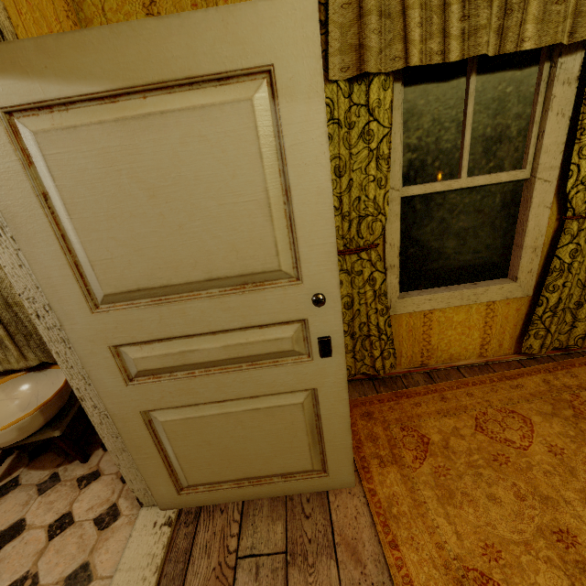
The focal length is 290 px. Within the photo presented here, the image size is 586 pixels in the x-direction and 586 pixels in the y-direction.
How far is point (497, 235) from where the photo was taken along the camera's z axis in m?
2.06

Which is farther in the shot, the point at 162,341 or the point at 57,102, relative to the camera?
the point at 162,341

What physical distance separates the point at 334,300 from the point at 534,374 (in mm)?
2040

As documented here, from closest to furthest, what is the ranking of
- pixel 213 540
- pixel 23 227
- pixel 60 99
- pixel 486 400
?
pixel 60 99, pixel 23 227, pixel 213 540, pixel 486 400

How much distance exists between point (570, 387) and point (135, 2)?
3.48 metres

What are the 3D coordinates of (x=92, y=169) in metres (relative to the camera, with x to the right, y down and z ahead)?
(-0.64, -0.40, 0.94)

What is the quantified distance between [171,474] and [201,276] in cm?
116

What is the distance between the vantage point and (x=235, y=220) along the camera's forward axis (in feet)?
3.34

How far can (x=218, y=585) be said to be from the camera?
1352mm

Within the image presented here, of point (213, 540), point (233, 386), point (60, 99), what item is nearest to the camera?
point (60, 99)

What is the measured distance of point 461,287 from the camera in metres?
2.16

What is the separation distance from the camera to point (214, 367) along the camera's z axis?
1300 millimetres

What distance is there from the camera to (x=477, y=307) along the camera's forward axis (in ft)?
7.16

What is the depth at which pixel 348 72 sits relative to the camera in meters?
1.44

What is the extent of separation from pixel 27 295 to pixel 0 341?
1.43 meters

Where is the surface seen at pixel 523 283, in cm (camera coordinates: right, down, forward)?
(165, -7, 210)

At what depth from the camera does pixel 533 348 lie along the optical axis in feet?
7.28

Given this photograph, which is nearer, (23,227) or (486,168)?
(23,227)

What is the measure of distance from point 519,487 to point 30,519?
278 cm

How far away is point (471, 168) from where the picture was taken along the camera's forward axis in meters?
1.88

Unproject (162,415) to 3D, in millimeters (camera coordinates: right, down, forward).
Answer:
(-617, 578, 1386)

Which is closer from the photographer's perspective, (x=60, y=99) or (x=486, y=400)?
(x=60, y=99)

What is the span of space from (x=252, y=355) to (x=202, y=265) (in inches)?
17.3
